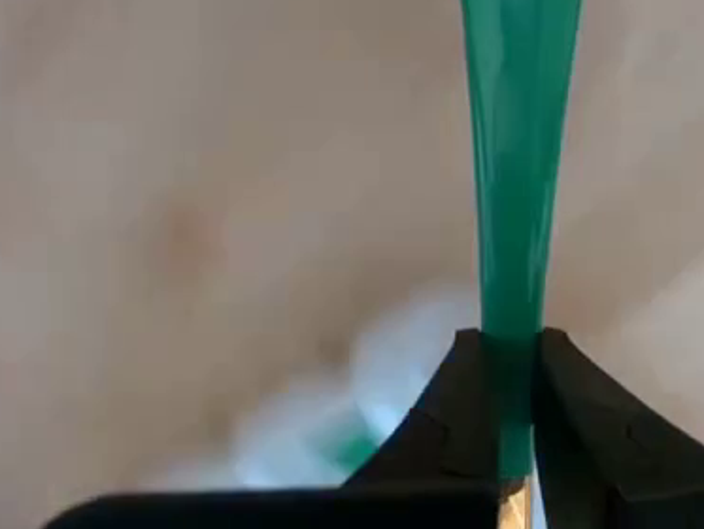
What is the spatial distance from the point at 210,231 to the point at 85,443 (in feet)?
0.351

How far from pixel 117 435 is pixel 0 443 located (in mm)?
41

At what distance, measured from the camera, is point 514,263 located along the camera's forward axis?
0.107 metres

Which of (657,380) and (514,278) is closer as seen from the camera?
(514,278)

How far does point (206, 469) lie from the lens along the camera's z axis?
0.249 meters

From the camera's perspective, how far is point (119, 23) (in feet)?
0.506

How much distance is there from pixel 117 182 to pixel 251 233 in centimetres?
3.8

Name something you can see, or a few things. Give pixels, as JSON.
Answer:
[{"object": "teal handle", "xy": [519, 135]}]

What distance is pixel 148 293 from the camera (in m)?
0.201

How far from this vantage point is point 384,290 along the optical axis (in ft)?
0.651

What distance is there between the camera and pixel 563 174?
0.567ft

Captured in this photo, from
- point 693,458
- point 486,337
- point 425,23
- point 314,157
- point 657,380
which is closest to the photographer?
point 693,458

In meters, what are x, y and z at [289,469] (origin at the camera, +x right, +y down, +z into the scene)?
(-0.022, 0.077, 0.239)

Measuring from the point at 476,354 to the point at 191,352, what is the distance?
141 mm

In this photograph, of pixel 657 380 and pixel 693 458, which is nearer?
pixel 693 458

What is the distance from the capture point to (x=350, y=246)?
0.620 ft

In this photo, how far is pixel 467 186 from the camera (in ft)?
0.577

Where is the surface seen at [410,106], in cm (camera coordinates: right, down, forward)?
(1.6, -4.2, 16.3)
